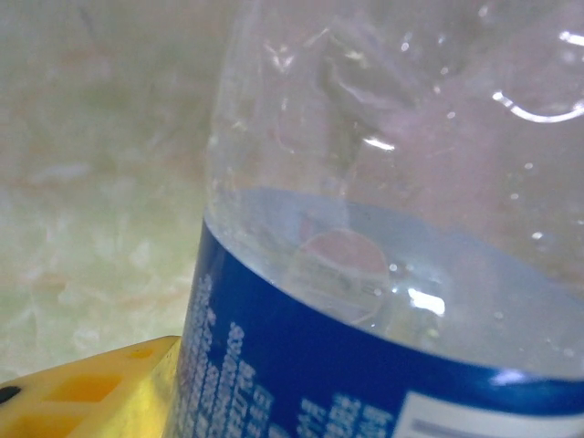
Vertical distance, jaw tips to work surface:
13.3 cm
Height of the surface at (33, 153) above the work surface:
0.0 cm
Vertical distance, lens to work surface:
22.4 cm
